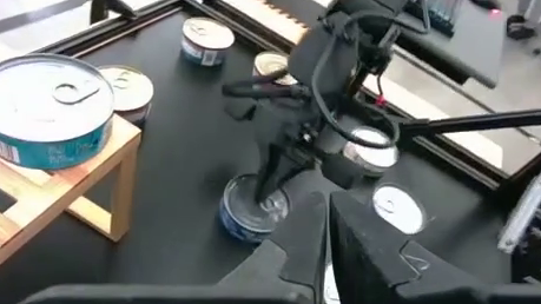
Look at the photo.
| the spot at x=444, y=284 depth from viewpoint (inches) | 2 |
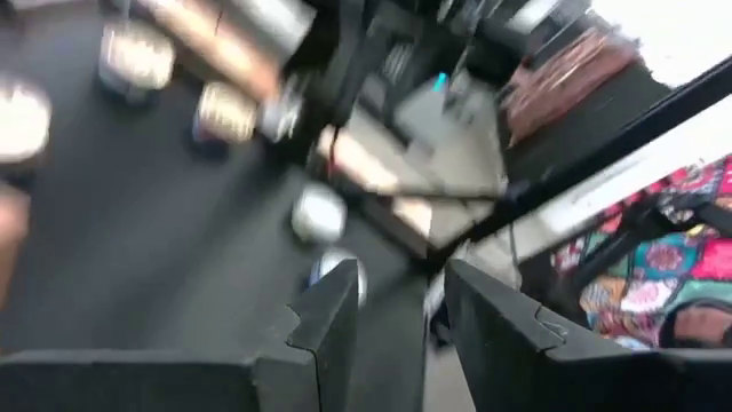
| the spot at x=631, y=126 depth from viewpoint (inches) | 21 |
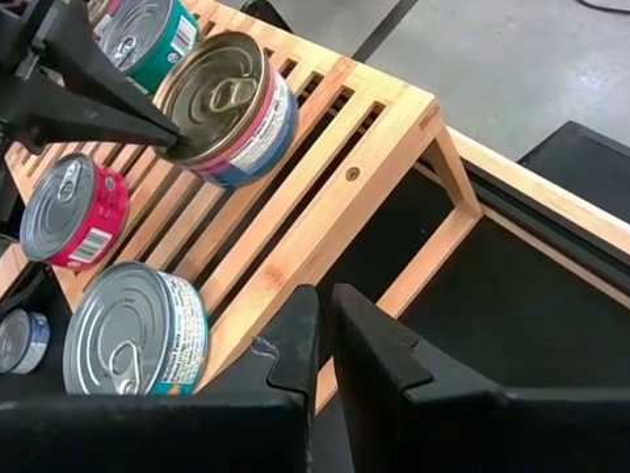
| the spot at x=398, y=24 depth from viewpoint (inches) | 62 |
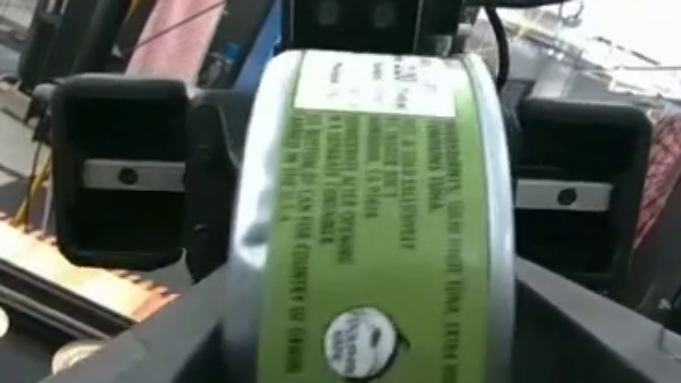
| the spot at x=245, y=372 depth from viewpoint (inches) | 3 |
